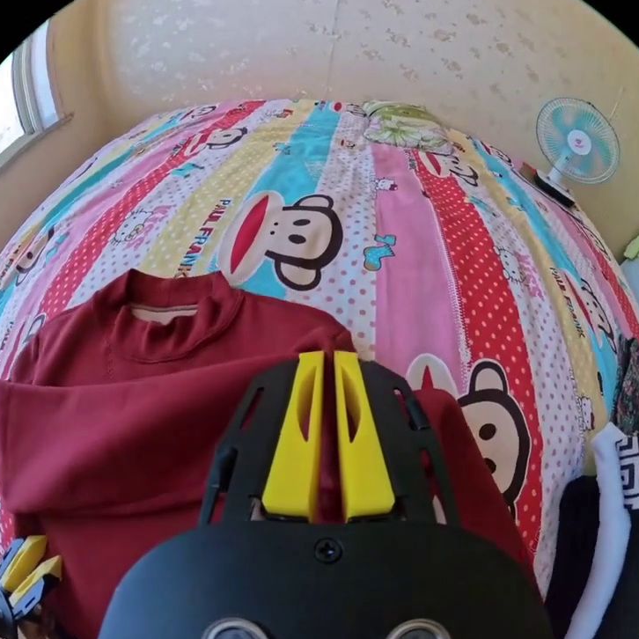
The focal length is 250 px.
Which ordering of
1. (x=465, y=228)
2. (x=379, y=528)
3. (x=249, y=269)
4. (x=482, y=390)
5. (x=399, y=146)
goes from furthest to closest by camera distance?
(x=399, y=146), (x=465, y=228), (x=249, y=269), (x=482, y=390), (x=379, y=528)

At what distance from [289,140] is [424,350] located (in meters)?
0.65

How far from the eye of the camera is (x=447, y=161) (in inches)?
23.83

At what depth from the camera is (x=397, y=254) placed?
1.140 feet

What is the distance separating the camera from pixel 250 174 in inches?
17.82

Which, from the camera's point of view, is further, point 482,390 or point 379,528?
point 482,390

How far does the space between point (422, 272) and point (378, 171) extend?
0.34 meters

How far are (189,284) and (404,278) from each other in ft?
0.91

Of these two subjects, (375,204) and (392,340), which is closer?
(392,340)

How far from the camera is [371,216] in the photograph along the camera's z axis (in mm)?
399

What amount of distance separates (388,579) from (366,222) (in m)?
0.42

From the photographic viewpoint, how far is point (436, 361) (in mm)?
257

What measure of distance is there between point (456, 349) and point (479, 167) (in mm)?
778

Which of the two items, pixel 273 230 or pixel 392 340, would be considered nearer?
pixel 392 340

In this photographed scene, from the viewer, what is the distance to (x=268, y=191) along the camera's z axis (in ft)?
1.37

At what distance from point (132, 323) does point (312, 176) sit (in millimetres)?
412

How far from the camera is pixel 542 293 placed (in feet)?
1.09

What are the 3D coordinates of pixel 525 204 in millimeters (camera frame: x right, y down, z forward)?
(614, -381, 560)

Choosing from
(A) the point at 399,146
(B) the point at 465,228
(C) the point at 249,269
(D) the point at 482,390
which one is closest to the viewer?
(D) the point at 482,390

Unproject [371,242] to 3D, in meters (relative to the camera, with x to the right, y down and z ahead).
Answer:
(0.077, -0.117, 0.359)

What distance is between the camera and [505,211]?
49.6cm

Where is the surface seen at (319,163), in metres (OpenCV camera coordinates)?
(-0.001, -0.356, 0.508)

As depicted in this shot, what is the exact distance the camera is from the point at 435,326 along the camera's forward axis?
281 mm
